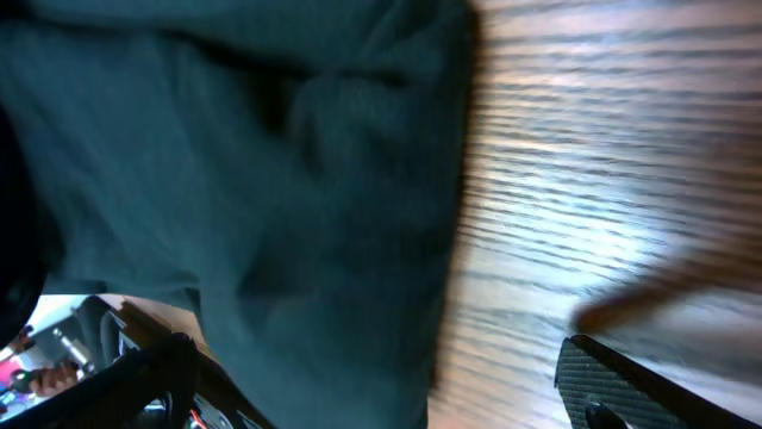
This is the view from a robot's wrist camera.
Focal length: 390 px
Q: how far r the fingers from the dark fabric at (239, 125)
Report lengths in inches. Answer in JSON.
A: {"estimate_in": 2.9}
